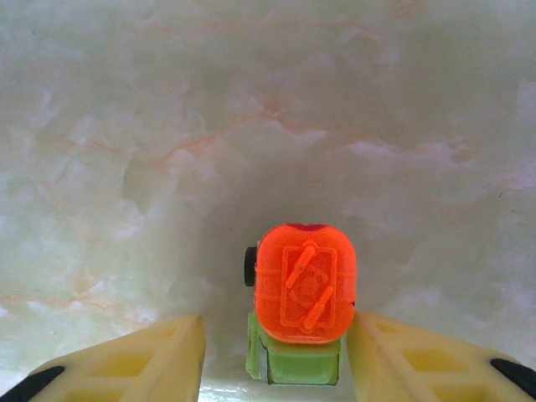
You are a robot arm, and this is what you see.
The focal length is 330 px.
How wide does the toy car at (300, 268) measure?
The toy car at (300, 268): about 24 mm.

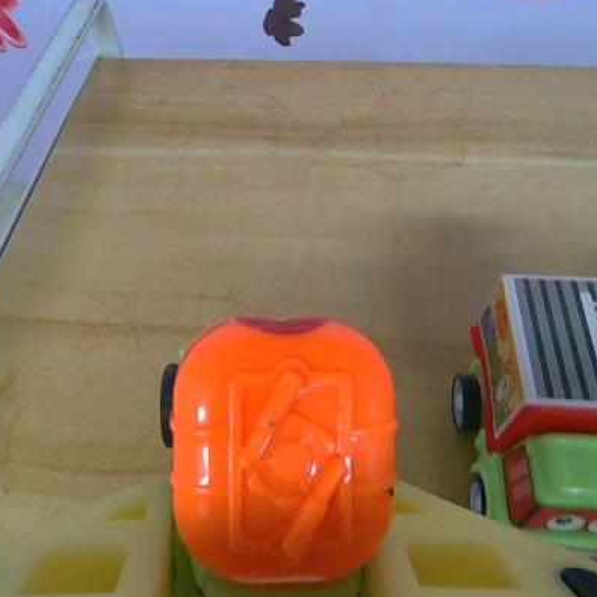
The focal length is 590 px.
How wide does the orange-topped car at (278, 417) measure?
The orange-topped car at (278, 417): about 24 mm.

